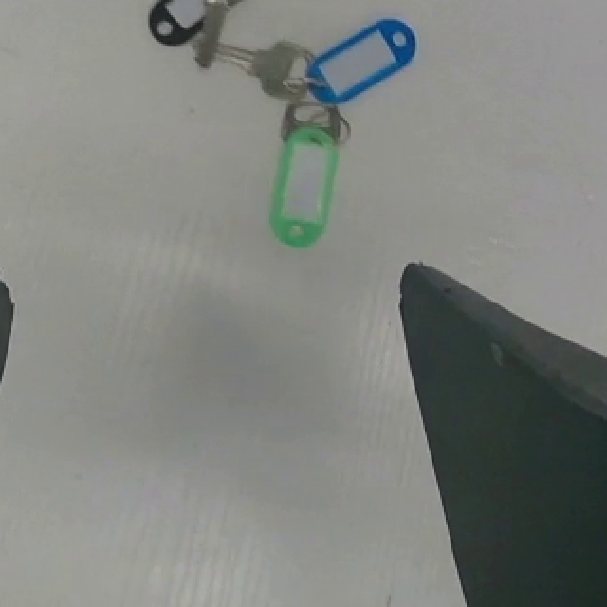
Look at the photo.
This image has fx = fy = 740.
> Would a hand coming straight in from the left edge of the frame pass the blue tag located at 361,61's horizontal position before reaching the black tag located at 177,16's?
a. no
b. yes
a
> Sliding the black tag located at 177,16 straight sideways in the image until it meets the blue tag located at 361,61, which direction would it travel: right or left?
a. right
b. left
a
